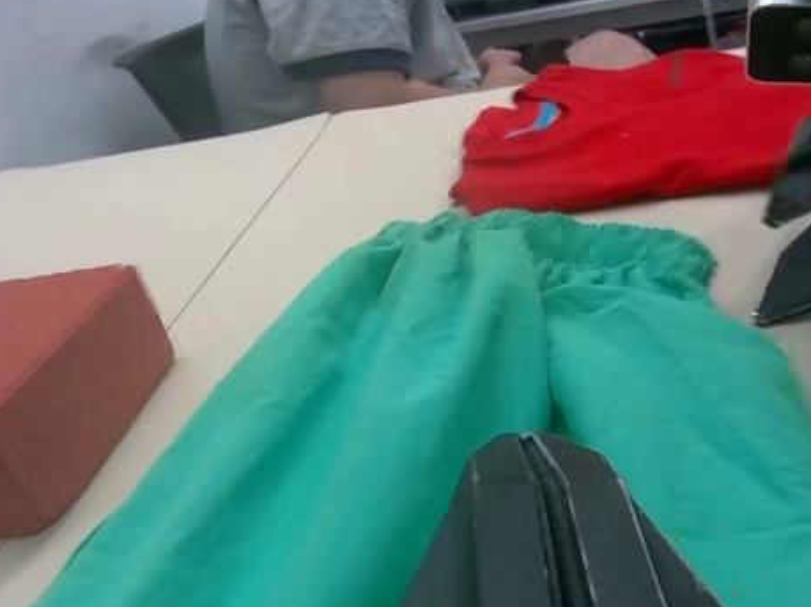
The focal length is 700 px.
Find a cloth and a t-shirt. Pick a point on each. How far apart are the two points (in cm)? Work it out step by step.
Cloth: pixel (521, 153), depth ≈ 47.9 cm
T-shirt: pixel (280, 32), depth ≈ 89.2 cm
Offset in the image plane ≈ 40.7 cm
Depth offset = 89.2 − 47.9 = 41.3 cm
Total distance = √(offset in the image plane² + depth offset²) = √(40.7² + 41.3²) = 58.0 cm
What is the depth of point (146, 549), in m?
0.166
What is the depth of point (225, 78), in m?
0.945
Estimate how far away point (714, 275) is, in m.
0.314
